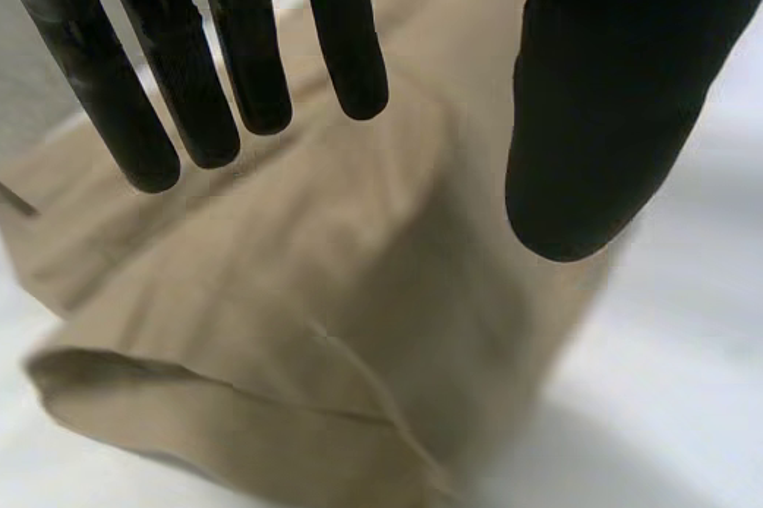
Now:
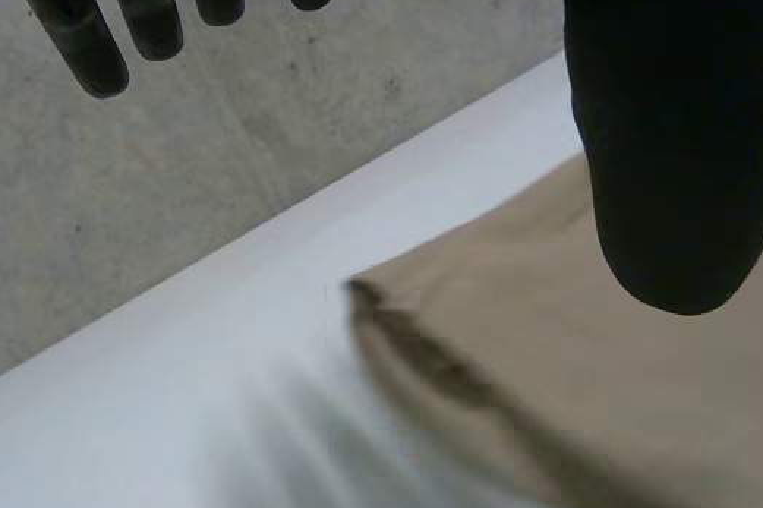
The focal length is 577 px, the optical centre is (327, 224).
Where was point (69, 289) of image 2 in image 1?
out of view
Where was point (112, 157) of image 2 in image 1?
out of view
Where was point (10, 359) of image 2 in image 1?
out of view
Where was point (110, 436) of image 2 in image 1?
out of view
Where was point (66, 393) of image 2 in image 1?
out of view
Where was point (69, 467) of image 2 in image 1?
out of view
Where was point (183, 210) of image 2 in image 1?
out of view
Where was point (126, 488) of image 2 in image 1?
out of view
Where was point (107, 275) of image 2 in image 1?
out of view
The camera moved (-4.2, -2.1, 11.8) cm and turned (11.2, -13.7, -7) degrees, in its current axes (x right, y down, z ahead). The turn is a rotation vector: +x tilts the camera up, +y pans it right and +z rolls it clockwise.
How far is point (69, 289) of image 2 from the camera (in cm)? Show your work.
Same point in image 1: out of view, so can't triangulate
Depth by eye ≈ 63.7 cm
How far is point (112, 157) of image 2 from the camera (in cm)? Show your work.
Same point in image 1: out of view, so can't triangulate
Depth by eye ≈ 63.8 cm
